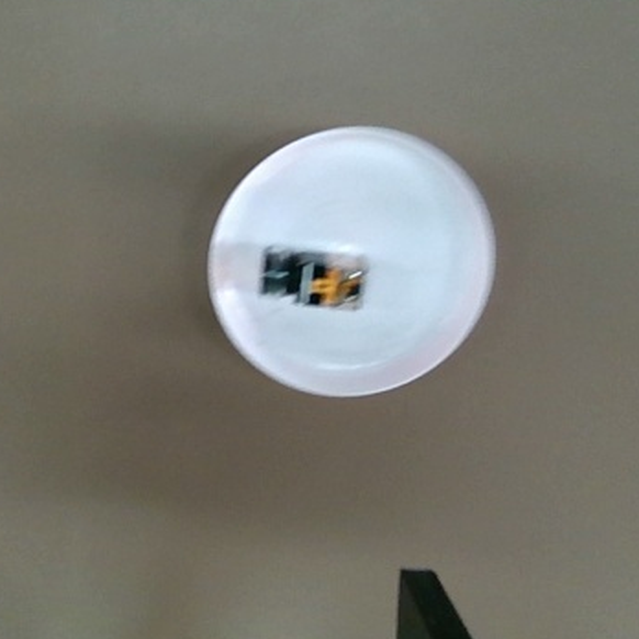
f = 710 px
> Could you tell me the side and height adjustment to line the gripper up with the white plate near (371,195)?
right: 9.7cm / up: 11.0cm
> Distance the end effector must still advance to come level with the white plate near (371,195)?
31.1cm
